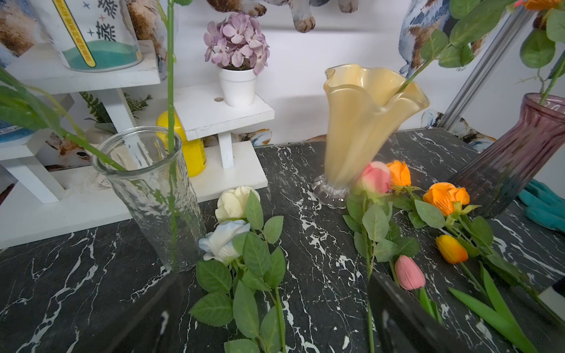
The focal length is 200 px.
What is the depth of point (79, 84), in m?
0.219
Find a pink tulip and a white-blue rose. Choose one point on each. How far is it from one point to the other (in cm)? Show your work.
Pink tulip: at (410, 277), depth ≈ 29.0 cm
White-blue rose: at (216, 244), depth ≈ 28.5 cm
Difference in the image plane ≈ 28.8 cm
Depth difference = 29.0 − 28.5 = 0.5 cm
Total distance = √(difference in the image plane² + depth difference²) = √(28.8² + 0.5²) = 28.8 cm
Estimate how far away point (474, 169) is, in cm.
39.6
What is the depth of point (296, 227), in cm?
37.2
